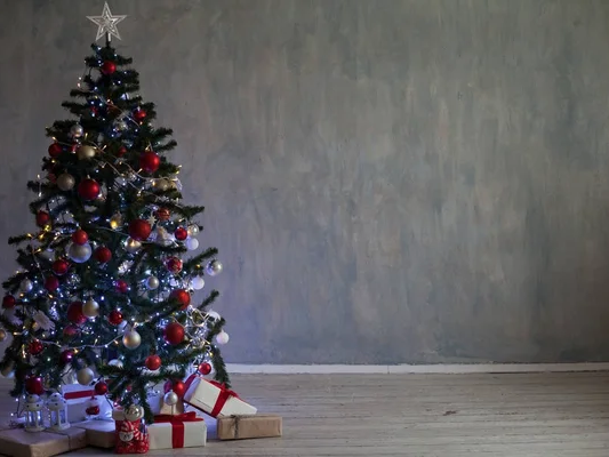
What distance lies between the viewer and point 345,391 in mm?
4196

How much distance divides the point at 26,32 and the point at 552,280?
11.4ft

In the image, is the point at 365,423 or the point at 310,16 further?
the point at 310,16

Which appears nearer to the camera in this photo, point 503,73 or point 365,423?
point 365,423

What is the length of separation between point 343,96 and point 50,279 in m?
2.19

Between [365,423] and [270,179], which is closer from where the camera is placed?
[365,423]

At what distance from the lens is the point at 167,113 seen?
4.64 meters

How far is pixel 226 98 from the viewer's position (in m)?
4.65

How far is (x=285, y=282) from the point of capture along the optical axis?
15.4 feet

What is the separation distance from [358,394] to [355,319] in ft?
2.20

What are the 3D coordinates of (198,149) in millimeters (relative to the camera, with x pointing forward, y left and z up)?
(4650, 633, 473)

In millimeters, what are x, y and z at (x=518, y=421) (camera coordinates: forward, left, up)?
(3593, -976, -879)

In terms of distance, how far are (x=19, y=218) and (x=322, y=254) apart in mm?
1824

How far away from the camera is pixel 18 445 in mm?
3025

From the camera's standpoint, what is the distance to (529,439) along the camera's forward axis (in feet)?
10.9

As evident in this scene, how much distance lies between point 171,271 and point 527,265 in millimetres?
2352

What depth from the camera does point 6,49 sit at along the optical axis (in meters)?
4.64

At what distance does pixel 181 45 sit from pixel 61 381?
2252 mm

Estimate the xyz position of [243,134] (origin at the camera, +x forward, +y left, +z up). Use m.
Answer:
(4.65, 0.36, 0.56)

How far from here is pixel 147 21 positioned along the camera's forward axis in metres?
4.63

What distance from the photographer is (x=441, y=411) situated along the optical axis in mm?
3760
